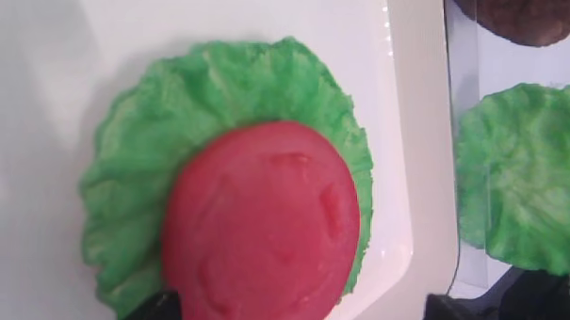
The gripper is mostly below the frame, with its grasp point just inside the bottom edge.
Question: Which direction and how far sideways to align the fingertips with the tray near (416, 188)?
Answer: 6.8 centimeters right.

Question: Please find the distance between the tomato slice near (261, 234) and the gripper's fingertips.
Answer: Approximately 3.1 centimeters.

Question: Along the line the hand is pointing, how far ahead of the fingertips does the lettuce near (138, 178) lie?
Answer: Approximately 2.0 centimeters.

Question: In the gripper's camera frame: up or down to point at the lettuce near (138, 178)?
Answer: Up.

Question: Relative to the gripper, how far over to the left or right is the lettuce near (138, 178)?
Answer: 4.6 centimeters left.

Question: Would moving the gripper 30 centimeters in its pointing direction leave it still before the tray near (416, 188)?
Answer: No.

